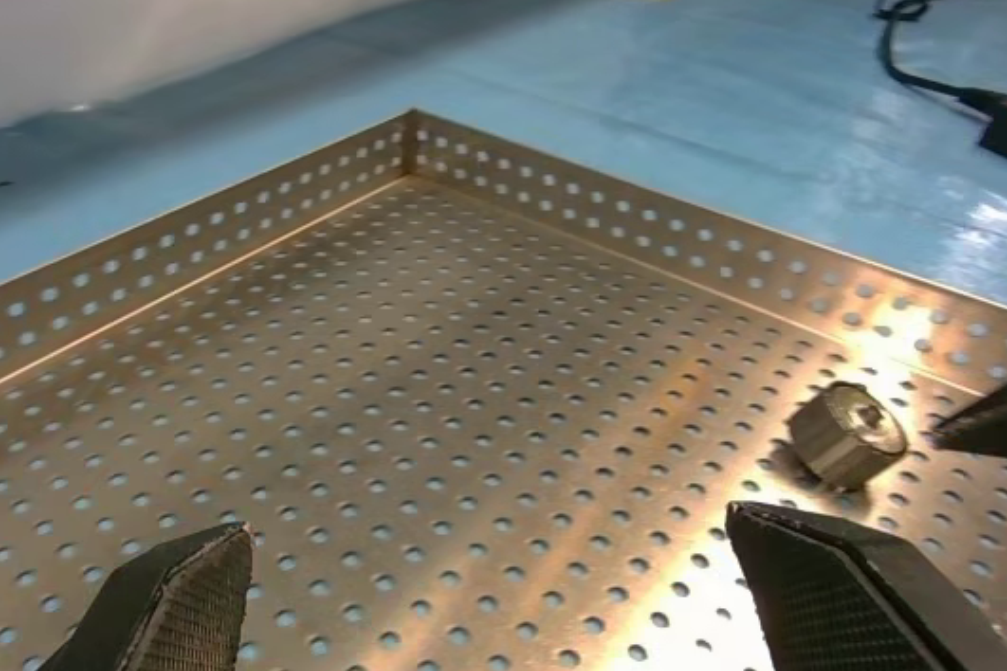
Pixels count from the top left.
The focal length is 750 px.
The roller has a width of 39 mm.
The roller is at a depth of 271 mm.
